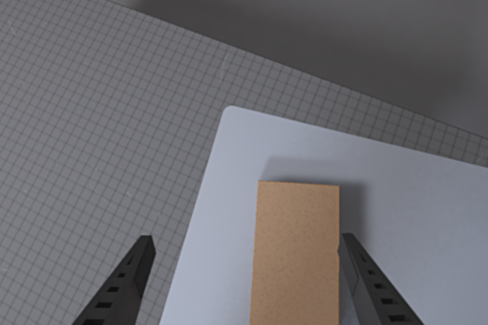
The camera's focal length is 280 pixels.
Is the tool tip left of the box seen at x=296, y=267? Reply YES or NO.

YES.

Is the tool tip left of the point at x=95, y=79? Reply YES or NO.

NO.

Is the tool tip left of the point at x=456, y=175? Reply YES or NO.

YES.

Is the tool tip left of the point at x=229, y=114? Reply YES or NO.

NO.

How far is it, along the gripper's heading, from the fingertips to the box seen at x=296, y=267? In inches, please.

Around 3.2 inches.

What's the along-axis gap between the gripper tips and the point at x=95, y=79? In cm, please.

Around 25.5 centimeters.

